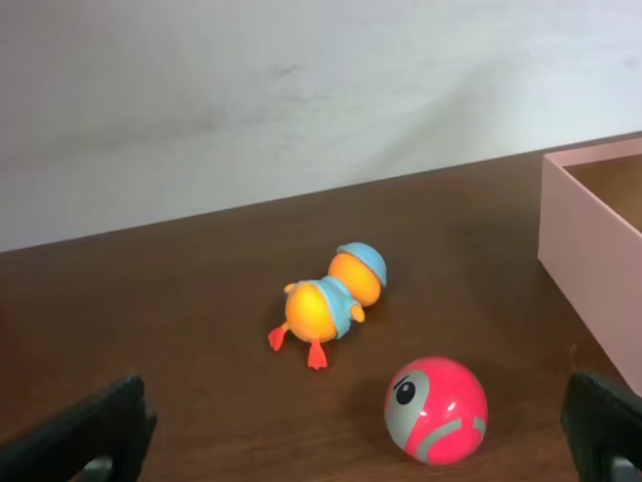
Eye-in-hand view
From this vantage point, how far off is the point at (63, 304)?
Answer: 20.2 in.
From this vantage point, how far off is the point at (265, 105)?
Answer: 22.8 in.
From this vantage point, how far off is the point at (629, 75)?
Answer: 21.5 in.
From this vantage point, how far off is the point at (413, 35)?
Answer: 21.0 in.
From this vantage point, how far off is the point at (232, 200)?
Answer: 25.3 in.
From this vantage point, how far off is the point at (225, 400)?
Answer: 13.0 in.
